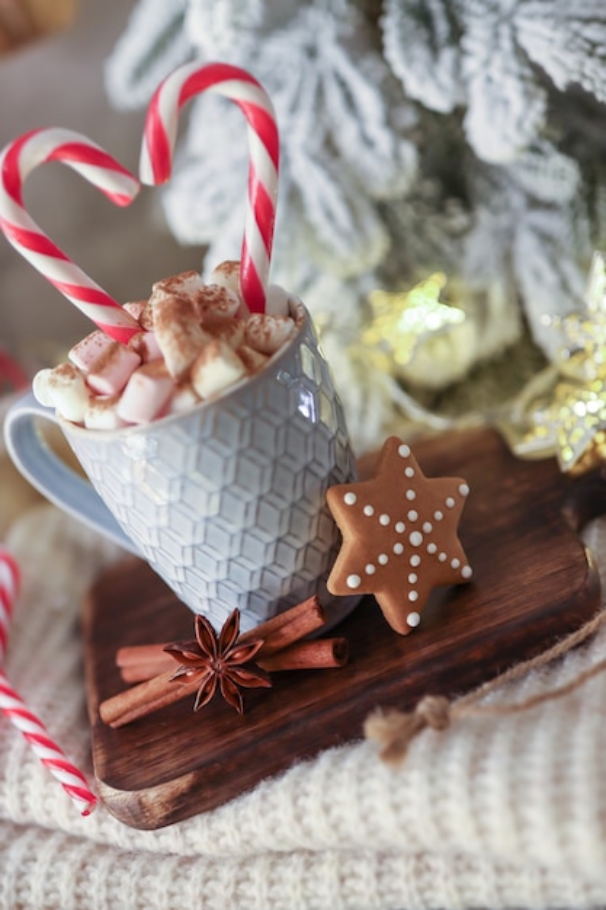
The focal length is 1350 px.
**the star anise how wide
Report lengths in inches. Digits only.**
1.3

**What's the grasp width for the red and white candy cane at <256, 150>, in inches? Digits only.**
1.7

**Where along the depth axis is the red and white candy cane at <256, 150>, counting from the camera, in inches? Digits only.**
16.8

**Roughly how far is the marshmallow at <178, 333> from the red and white candy cane at <256, 150> in the actual scene, in inches? Digits only.**
2.6

**Okay, and how long is the marshmallow at <178, 333>, in inches? Digits only.**
0.9

**What does the gingerbread star cookie measure lengthwise, in inches? Digits only.**
2.4

**In the actual world, the star anise at <218, 662> is how far from the gingerbread star cookie at <398, 535>, in inches? Digits only.**
2.8

